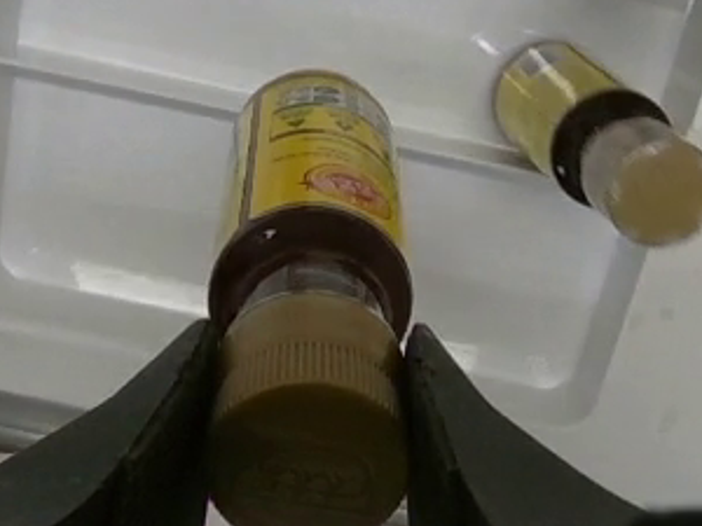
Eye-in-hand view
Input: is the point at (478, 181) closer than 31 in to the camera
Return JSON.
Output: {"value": true}
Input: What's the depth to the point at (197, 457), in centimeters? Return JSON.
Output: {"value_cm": 12.8}
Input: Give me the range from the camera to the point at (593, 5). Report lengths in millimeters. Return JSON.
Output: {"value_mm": 356}
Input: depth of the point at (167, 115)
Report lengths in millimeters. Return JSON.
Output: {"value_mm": 374}
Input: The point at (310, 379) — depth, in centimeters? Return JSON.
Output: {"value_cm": 12.2}
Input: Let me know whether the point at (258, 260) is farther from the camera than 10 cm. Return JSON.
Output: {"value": true}
